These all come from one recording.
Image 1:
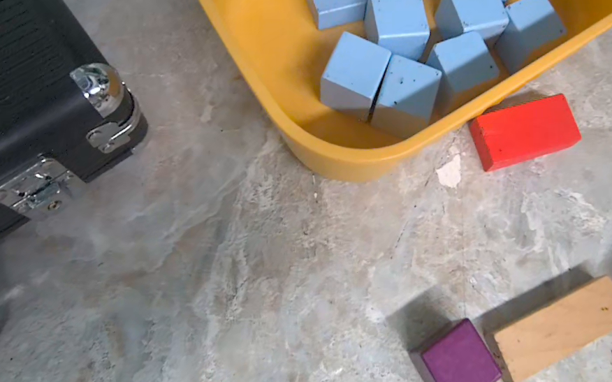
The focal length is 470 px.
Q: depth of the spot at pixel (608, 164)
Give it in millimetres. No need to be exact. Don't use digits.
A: two hundred sixty-eight millimetres
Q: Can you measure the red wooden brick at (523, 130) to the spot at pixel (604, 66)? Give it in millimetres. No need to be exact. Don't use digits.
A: ninety millimetres
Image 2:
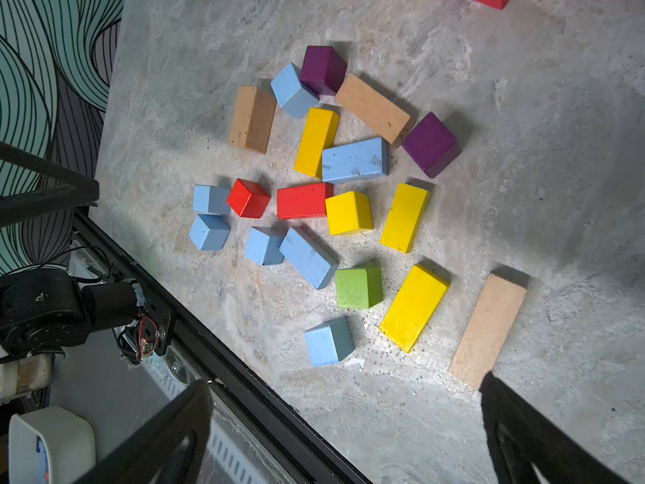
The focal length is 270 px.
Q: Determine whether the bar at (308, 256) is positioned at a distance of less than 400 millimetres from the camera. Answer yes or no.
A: yes
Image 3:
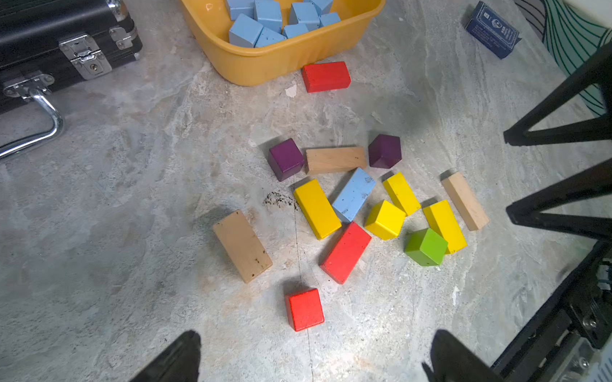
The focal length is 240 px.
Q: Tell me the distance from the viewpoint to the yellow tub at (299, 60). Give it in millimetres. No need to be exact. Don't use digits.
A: three hundred seven millimetres
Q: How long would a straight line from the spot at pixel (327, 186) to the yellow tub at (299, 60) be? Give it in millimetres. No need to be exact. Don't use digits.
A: one hundred fifty millimetres
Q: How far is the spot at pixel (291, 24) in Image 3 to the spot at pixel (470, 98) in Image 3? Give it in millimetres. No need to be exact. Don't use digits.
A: three hundred three millimetres
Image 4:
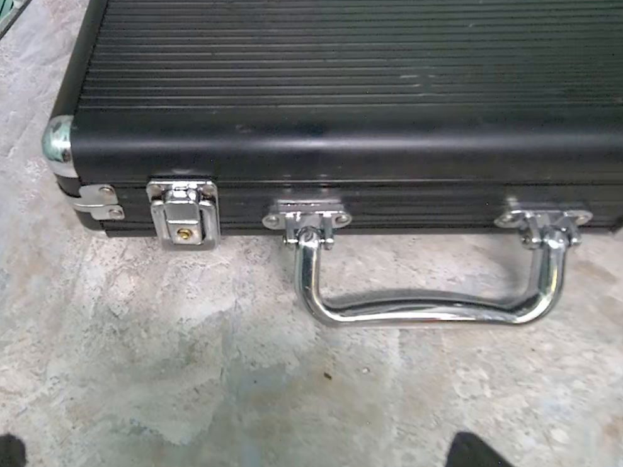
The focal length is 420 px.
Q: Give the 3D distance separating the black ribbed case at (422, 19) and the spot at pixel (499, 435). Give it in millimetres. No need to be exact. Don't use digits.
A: one hundred fifty-nine millimetres
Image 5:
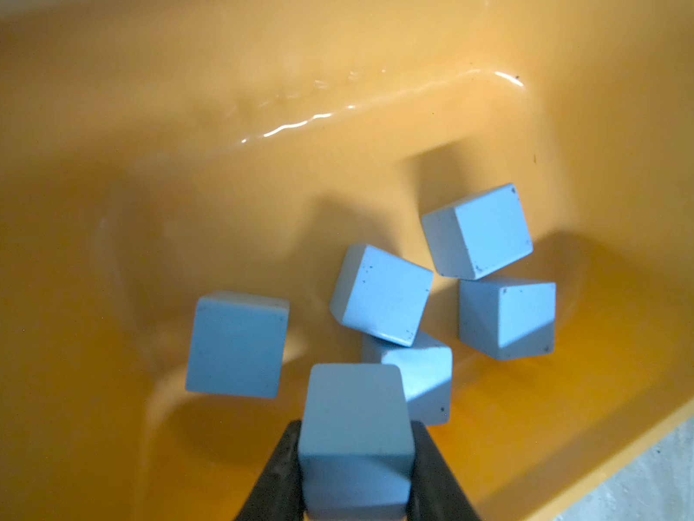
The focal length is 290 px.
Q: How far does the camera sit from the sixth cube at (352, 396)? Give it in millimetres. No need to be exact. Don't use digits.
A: seventy-nine millimetres
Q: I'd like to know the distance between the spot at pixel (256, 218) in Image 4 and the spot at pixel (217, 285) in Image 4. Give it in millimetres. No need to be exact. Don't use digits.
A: thirty-seven millimetres
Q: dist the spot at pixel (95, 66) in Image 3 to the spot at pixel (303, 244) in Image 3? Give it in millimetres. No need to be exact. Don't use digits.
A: two hundred sixty-one millimetres
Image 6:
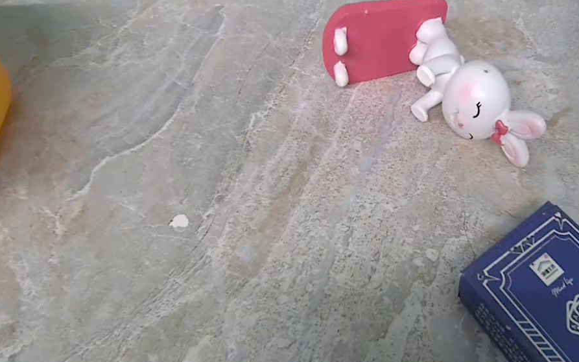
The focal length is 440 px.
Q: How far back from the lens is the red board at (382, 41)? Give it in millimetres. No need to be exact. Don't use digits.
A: two hundred fifty-nine millimetres
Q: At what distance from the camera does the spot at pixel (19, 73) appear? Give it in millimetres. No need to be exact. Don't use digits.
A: three hundred two millimetres
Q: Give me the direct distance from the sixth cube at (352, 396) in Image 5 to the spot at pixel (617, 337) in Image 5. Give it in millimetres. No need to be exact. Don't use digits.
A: one hundred thirty-two millimetres
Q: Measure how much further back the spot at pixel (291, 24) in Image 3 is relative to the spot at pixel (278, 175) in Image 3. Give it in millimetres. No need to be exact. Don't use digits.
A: fifty-eight millimetres
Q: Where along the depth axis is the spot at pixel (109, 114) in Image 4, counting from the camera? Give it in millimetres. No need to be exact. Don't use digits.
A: one hundred forty-three millimetres
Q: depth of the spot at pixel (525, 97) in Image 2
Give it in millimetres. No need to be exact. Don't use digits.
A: one hundred eighty-six millimetres
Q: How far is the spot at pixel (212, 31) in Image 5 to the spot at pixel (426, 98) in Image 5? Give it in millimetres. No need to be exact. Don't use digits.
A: one hundred two millimetres
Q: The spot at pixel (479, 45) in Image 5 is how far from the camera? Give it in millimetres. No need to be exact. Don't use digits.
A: one hundred thirty-four millimetres
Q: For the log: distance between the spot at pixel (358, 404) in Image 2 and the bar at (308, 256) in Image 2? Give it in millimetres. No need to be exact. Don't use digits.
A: one hundred thirty-six millimetres
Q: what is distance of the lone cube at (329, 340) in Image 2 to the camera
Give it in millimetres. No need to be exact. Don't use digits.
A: two hundred thirty-eight millimetres
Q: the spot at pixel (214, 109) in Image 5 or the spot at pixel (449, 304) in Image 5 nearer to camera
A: the spot at pixel (214, 109) in Image 5
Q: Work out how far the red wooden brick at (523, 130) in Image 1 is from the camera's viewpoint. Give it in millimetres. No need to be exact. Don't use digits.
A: two hundred fifty-nine millimetres
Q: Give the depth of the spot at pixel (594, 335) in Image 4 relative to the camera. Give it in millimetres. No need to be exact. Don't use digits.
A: two hundred one millimetres
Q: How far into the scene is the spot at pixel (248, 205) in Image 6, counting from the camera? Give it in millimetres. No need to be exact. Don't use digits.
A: two hundred thirty-one millimetres
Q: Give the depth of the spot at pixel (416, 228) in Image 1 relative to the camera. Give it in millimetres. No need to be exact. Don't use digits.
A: two hundred sixty millimetres
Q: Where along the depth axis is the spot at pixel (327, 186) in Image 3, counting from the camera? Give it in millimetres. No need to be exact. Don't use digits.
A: two hundred ninety-four millimetres
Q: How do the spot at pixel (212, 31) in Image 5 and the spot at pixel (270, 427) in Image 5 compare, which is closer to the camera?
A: the spot at pixel (212, 31) in Image 5
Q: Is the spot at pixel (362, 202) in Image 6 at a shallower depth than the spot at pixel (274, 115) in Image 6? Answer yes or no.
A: yes
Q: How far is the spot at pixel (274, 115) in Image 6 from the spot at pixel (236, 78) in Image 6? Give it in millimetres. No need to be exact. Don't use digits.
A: forty-one millimetres
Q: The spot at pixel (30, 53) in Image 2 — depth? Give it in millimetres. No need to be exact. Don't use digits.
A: four hundred eighty-seven millimetres
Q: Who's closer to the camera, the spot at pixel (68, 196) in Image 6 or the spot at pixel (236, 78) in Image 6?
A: the spot at pixel (68, 196) in Image 6
